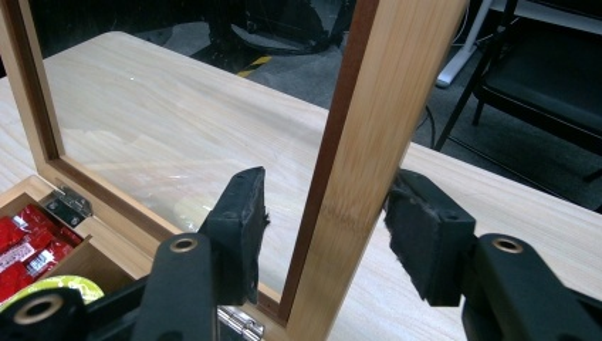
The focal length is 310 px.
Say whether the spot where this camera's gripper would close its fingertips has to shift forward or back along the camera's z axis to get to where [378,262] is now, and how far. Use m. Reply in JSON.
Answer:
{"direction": "forward", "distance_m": 0.145}

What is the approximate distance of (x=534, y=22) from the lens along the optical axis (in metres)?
1.529

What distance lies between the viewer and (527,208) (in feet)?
0.965

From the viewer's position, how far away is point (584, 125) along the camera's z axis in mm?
712

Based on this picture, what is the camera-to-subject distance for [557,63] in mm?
845

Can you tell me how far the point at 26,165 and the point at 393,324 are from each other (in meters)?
0.388

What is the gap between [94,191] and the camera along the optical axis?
0.195 metres

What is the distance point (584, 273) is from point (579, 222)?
0.182ft

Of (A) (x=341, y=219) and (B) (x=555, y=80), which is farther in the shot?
(B) (x=555, y=80)

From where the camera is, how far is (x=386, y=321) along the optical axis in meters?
0.227

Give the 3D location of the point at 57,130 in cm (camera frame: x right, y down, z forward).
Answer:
(-16.1, -2.7, 20.3)

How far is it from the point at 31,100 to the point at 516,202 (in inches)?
15.61

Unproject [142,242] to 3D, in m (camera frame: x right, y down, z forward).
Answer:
(-0.092, 0.042, 0.178)

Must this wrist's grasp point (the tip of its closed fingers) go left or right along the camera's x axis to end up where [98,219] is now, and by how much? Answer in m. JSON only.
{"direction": "left", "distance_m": 0.137}

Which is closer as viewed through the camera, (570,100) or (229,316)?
(229,316)

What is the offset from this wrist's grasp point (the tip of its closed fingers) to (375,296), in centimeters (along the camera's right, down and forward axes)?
(4.9, 9.1, 12.6)

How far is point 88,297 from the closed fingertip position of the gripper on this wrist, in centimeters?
14.8

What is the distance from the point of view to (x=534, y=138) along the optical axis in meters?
1.283

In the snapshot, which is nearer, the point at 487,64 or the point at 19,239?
the point at 19,239

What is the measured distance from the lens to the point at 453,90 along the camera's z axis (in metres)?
1.493

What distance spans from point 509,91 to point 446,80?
2.480ft

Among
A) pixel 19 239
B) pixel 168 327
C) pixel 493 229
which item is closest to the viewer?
pixel 168 327

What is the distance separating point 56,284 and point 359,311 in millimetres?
194

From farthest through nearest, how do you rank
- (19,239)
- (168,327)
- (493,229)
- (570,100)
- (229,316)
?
(570,100)
(493,229)
(19,239)
(229,316)
(168,327)

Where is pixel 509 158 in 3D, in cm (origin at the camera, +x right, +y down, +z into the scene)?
(82.1, -4.6, 120.6)

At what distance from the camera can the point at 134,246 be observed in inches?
7.19

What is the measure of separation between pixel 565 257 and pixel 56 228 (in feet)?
1.318
